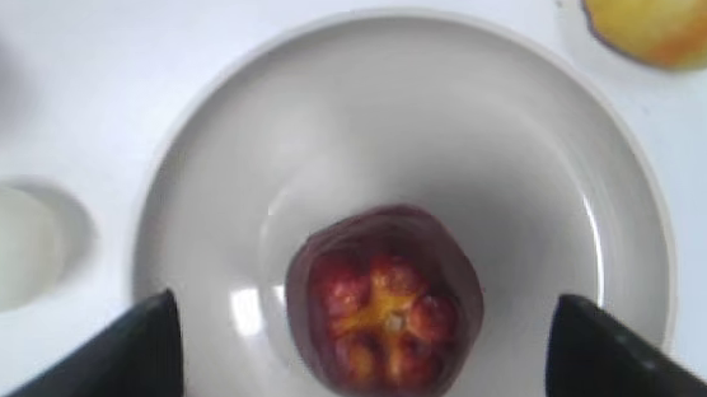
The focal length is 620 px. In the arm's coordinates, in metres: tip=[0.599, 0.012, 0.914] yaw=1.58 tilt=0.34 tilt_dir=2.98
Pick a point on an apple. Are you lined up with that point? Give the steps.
Apple: pixel (384, 323)
Where the gripper would land: (348, 281)
Gap right in the image ≈ 0.010 m
Gap up in the image ≈ -0.012 m
Image right, in the arm's axes = (cos(yaw), sin(yaw)) = (cos(1.58), sin(1.58)) = (-0.009, 1.000)
Image up, in the arm's axes = (-sin(yaw), cos(yaw)) = (-1.000, -0.009)
Move = gap right × image right + gap up × image up = 0.010 × (-0.009, 1.000) + (-0.012) × (-1.000, -0.009) = (0.012, 0.010) m
Target = tip + move = (0.599, 0.012) + (0.012, 0.010) = (0.611, 0.022) m
Distance to move = √(0.012² + 0.010²) = 0.016 m
Lined up (within 0.02 m)? 0.016 < 0.02, so yes
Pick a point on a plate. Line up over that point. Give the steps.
Plate: pixel (604, 182)
Where the gripper would land: (348, 281)
Gap right in the image ≈ 0.112 m
Gap up in the image ≈ 0.028 m
Image right, in the arm's axes = (cos(yaw), sin(yaw)) = (cos(1.58), sin(1.58)) = (-0.009, 1.000)
Image up, in the arm's axes = (-sin(yaw), cos(yaw)) = (-1.000, -0.009)
Move = gap right × image right + gap up × image up = 0.112 × (-0.009, 1.000) + 0.028 × (-1.000, -0.009) = (-0.029, 0.112) m
Target = tip + move = (0.599, 0.012) + (-0.029, 0.112) = (0.570, 0.124) m
Distance to move = √((-0.029)² + 0.112²) = 0.116 m
Lined up to begin with (within 0.02 m)? 0.116 ≥ 0.02, so no
